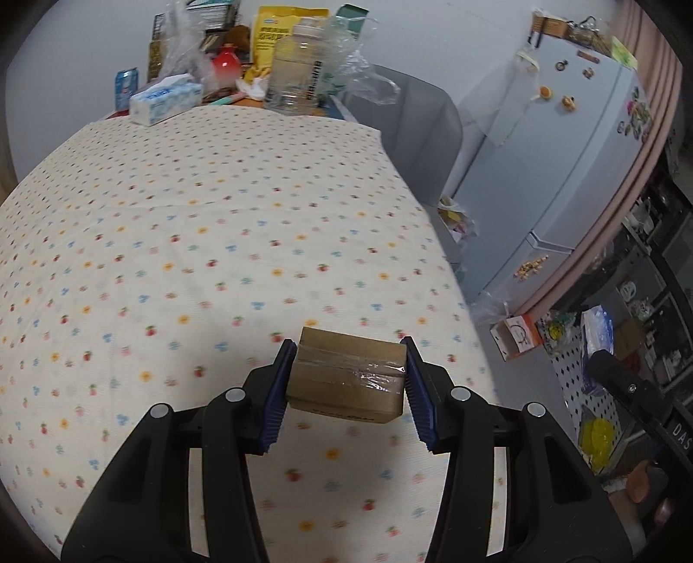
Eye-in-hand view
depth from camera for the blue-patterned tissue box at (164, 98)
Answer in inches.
12.5 inches
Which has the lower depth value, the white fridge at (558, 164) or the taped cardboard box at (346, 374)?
the taped cardboard box
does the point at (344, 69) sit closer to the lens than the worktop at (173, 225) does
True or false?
false
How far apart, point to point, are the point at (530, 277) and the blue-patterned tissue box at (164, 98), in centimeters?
143.4 centimeters
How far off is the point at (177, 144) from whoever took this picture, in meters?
0.299 meters
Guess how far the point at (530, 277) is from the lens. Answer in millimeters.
1032 millimeters
